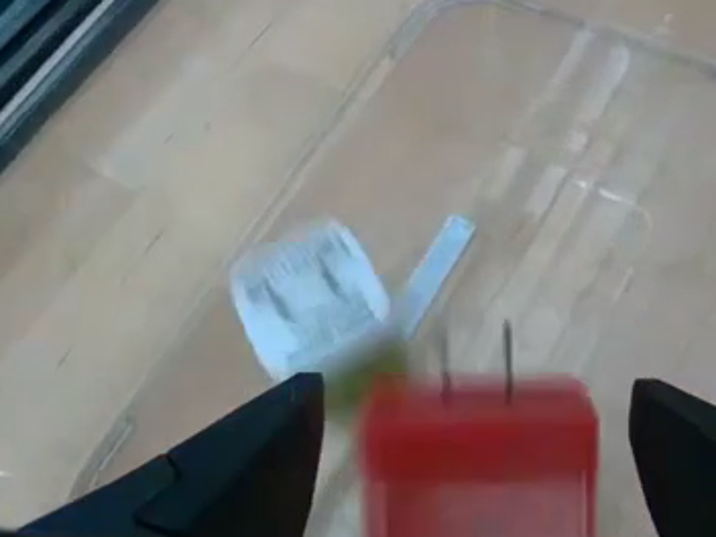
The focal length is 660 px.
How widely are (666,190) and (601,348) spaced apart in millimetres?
57

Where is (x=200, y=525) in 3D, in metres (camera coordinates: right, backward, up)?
(-0.015, -0.062, -0.024)

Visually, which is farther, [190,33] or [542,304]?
[190,33]

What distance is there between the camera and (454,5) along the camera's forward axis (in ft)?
0.790

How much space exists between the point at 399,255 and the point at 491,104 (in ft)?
0.206

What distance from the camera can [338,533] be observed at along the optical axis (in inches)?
6.81

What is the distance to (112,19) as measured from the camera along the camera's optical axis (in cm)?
25.7

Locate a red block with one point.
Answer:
[481, 497]

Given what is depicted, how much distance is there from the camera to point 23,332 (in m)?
0.214

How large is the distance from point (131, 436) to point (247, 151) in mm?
99

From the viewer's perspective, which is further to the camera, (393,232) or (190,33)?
(190,33)

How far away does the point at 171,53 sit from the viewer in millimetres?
253

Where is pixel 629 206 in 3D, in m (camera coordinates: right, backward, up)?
(0.084, -0.197, 0.019)

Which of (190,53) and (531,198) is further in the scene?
(190,53)

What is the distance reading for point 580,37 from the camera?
0.226m

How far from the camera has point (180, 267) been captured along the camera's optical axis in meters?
0.215

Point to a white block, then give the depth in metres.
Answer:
[310,293], 0.160 metres

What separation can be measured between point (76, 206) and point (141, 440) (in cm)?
8.6

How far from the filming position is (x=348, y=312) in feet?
0.517
